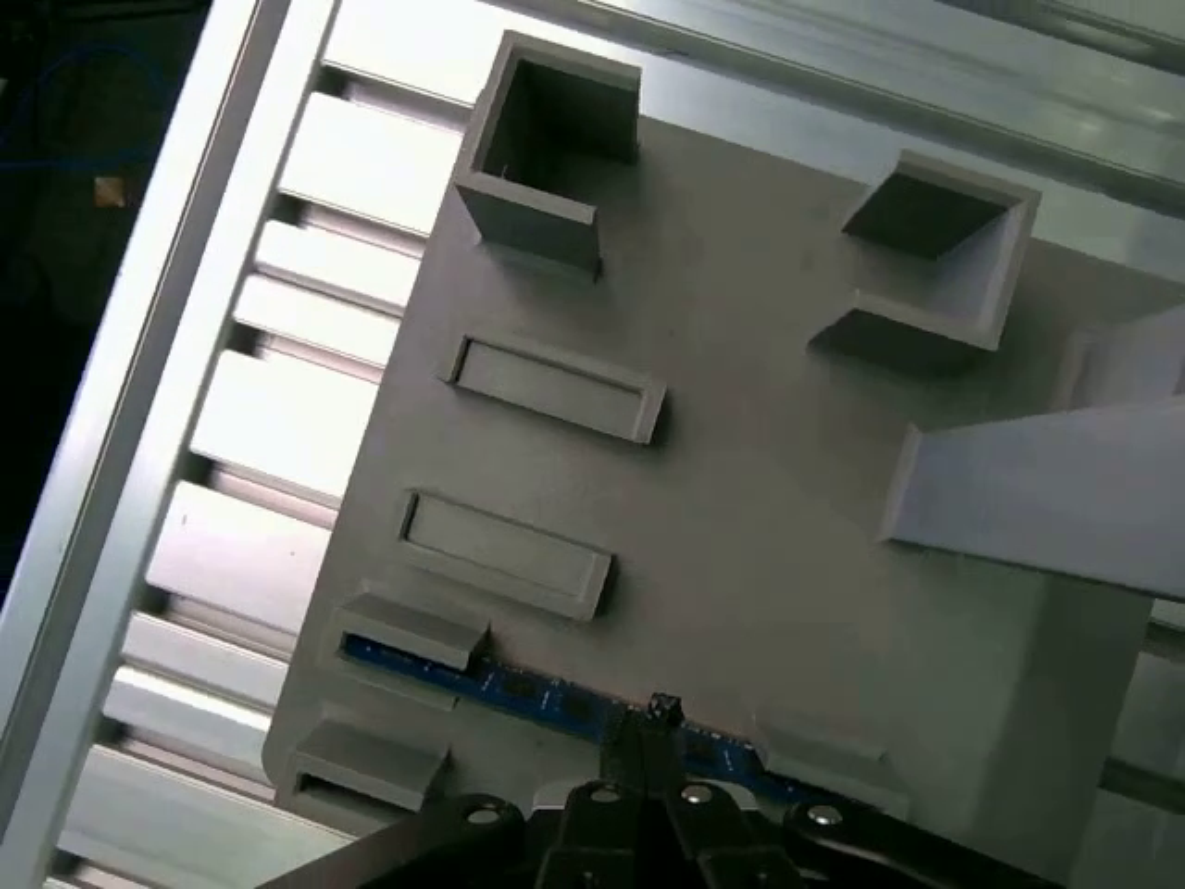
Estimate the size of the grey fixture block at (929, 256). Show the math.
True span ≈ 4.9 cm
Edge pixels: (898, 366), (955, 166)
Span in pixels = √((955 - 898)² + (366 - 166)²) = 208 px
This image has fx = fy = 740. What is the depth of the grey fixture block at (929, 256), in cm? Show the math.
Depth = focal length × true span / span in pixels = 740 × 4.9 / 208 = 17.4 cm
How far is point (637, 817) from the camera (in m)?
0.11
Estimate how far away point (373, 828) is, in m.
0.18
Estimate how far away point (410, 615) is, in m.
0.19
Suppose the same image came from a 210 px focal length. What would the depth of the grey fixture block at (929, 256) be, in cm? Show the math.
Depth = focal length × true span / span in pixels = 210 × 4.9 / 208 = 4.9 cm
